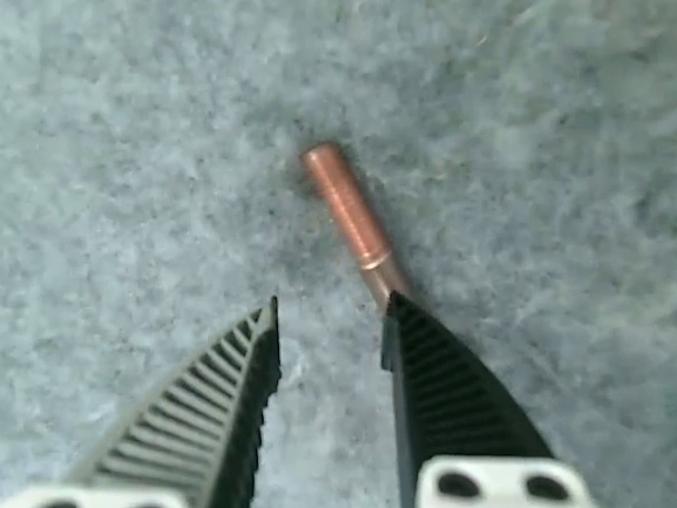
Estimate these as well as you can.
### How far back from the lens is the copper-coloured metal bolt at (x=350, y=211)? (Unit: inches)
5.2 in.

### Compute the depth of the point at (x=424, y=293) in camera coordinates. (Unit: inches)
5.6 in.

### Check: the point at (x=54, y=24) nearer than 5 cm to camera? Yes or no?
No.

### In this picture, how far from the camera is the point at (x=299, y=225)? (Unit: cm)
13.7 cm.

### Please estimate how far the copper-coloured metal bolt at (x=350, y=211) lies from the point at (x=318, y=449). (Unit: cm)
7.6 cm.

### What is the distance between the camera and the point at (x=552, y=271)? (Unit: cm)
13.9 cm.

